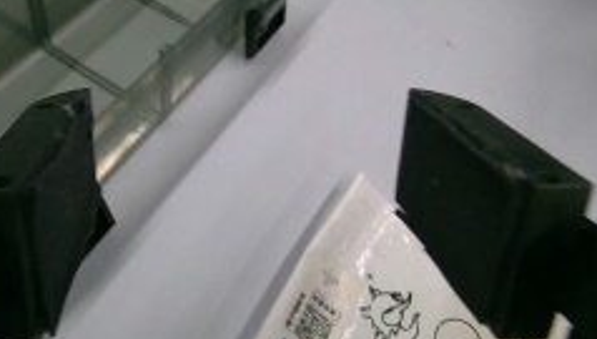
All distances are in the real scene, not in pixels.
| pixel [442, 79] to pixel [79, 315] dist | 178 millimeters |
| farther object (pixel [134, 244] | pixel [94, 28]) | pixel [94, 28] |
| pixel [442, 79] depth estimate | 249 millimeters |
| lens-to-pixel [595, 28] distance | 290 millimeters |
